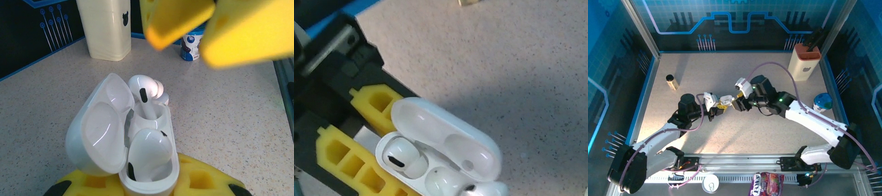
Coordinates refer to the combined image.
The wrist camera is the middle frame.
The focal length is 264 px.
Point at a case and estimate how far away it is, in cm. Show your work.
Pixel: (441, 163)
Opposite edges: (415, 190), (459, 119)
Size in pixels = √((459 - 415)² + (190 - 119)²) = 84 px
Actual size ≈ 4.1 cm
Depth = focal length × actual size / size in pixels = 264 × 4.1 / 84 = 12.9 cm
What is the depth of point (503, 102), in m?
0.383
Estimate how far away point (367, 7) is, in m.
0.568
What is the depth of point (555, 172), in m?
0.322
